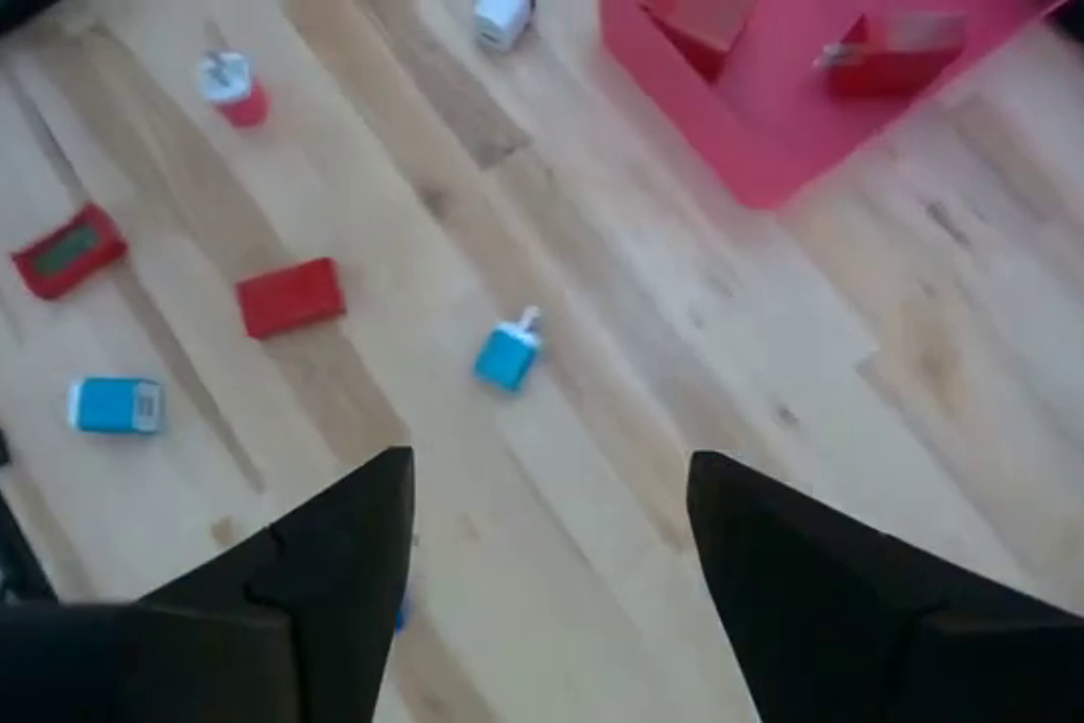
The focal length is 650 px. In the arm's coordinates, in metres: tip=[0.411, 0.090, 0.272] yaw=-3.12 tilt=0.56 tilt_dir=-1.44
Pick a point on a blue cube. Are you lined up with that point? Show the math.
Blue cube: pixel (115, 404)
Spot straight below the gripper: (545, 490)
Error right in the picture ≈ -0.249 m
Error up in the picture ≈ 0.048 m
Picture right, in the arm's axes = (cos(yaw), sin(yaw)) = (cos(-3.12), sin(-3.12)) = (-1.000, -0.022)
Picture up, in the arm's axes = (-sin(yaw), cos(yaw)) = (0.022, -1.000)
Move = error right × picture right + error up × picture up = -0.249 × (-1.000, -0.022) + 0.048 × (0.022, -1.000) = (0.250, -0.043) m
Goal = tip + move = (0.411, 0.090) + (0.250, -0.043) = (0.661, 0.047) m
Length of the move = √(0.250² + (-0.043)²) = 0.254 m
Lined up (within 0.02 m)? 0.254 ≥ 0.02, so no
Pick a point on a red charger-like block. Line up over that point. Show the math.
Red charger-like block: pixel (703, 33)
Spot straight below the gripper: (545, 490)
Error right in the picture ≈ 0.102 m
Error up in the picture ≈ 0.276 m
Picture right, in the arm's axes = (cos(yaw), sin(yaw)) = (cos(-3.12), sin(-3.12)) = (-1.000, -0.022)
Picture up, in the arm's axes = (-sin(yaw), cos(yaw)) = (0.022, -1.000)
Move = error right × picture right + error up × picture up = 0.102 × (-1.000, -0.022) + 0.276 × (0.022, -1.000) = (-0.096, -0.278) m
Goal = tip + move = (0.411, 0.090) + (-0.096, -0.278) = (0.315, -0.188) m
Length of the move = √((-0.096)² + (-0.278)²) = 0.294 m
Lined up before moving (within 0.02 m)? 0.294 ≥ 0.02, so no
